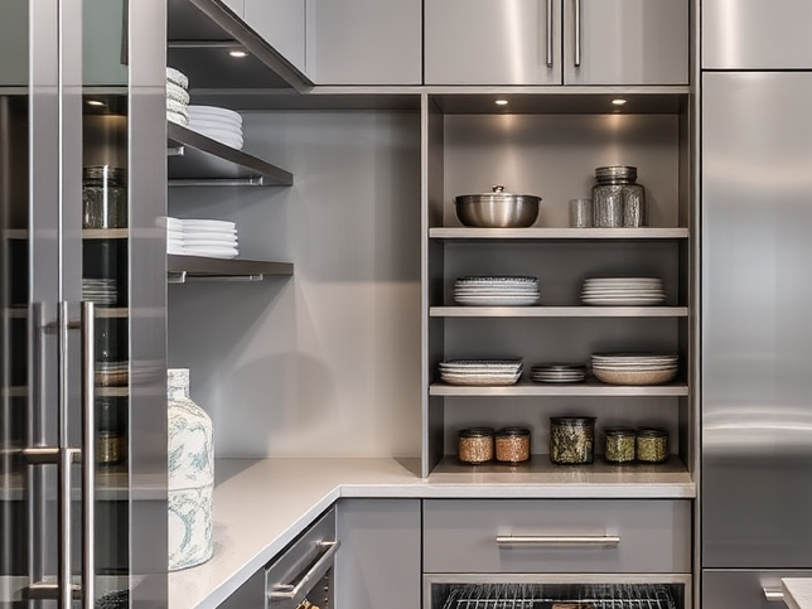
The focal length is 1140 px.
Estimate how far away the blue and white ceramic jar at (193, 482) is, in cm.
190.8
